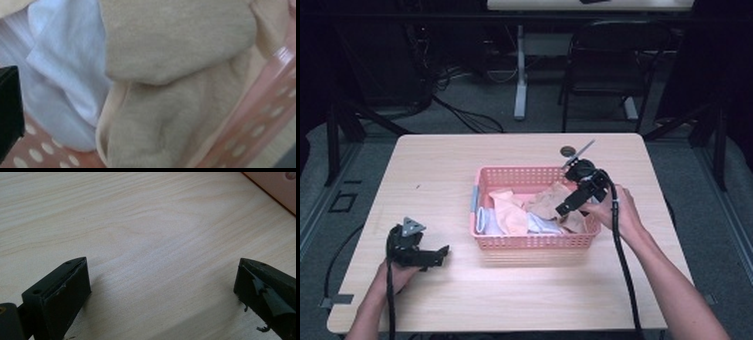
Straight-line distance, the white sock at (65, 58) to the tan knitted sock at (172, 17)?
A: 6.9 cm
B: 4.5 cm
-> A
What is the distance between the camera and pixel (0, 11)?
A: 18.0 cm
B: 30.6 cm
-> A
What's the depth of the tan knitted sock at (172, 17) in this frame?
A: 4.1 cm
B: 17.5 cm
C: 8.5 cm
-> B
